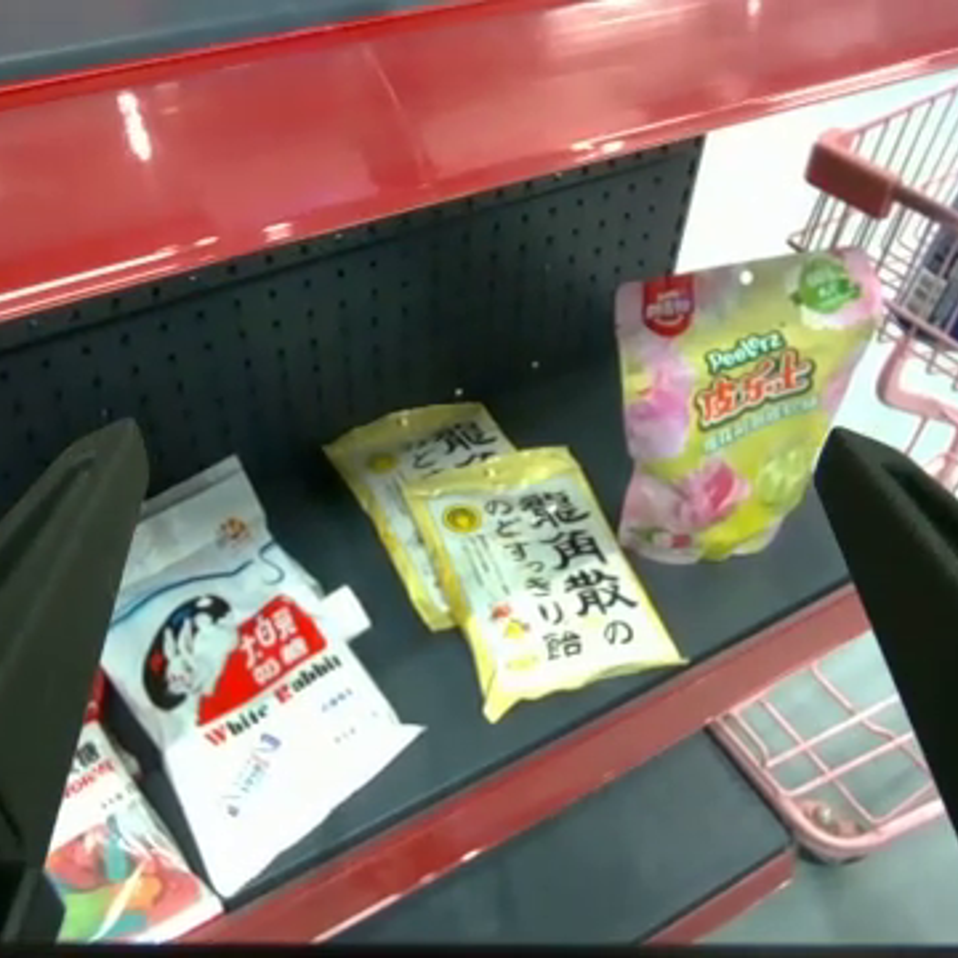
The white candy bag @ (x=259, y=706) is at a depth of 496mm.
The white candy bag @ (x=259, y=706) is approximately 144mm in width.
